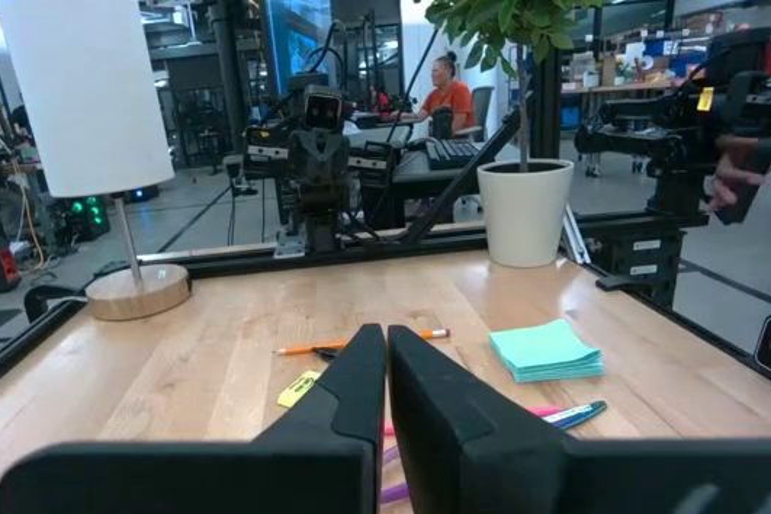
In the picture from the camera on the wrist, what's the up/down difference between the orange pencil and the gripper's direction line?
Down: 20 cm
Which way is the orange pencil, left or right of the gripper jaws?
Left
By how much should the gripper move forward to bring its tips level with the orange pencil?
34 cm
